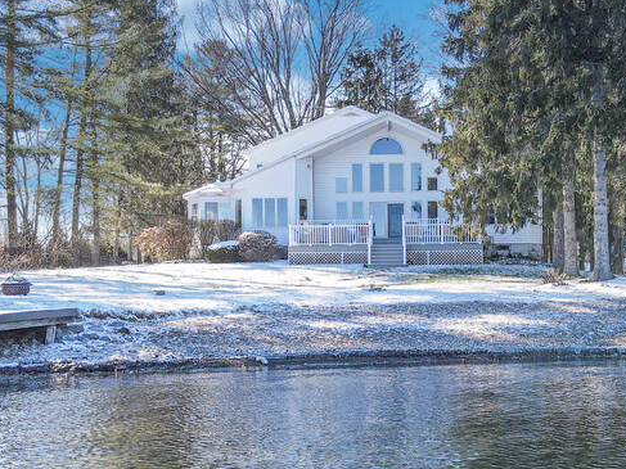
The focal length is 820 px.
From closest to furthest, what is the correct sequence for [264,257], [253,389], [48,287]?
[253,389], [48,287], [264,257]

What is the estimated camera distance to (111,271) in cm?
2633

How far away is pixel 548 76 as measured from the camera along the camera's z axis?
21499mm

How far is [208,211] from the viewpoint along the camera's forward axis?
3584 cm

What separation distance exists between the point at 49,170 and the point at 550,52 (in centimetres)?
1948

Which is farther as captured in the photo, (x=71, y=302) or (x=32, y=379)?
(x=71, y=302)

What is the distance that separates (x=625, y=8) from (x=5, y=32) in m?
15.7

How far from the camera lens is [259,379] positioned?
11704 mm

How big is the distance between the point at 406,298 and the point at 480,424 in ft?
33.5

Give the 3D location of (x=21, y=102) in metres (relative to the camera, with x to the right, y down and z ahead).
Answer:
(-9.07, -4.07, 26.62)

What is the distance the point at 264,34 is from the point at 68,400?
3560 cm

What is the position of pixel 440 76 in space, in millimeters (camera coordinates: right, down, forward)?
(4026, -4939, 26003)

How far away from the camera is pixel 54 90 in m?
26.8

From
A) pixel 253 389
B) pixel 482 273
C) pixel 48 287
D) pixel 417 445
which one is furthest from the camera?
pixel 482 273

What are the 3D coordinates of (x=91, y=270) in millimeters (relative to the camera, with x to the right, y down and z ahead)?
(-7163, 1214, 27103)

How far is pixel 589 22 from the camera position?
67.9 feet

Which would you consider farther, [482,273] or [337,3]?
[337,3]

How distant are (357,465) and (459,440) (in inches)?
50.7

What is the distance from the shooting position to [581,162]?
20.8 meters

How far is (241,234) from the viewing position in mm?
32323

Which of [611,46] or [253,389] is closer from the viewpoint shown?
[253,389]

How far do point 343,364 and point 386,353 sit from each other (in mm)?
784

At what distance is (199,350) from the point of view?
45.4ft
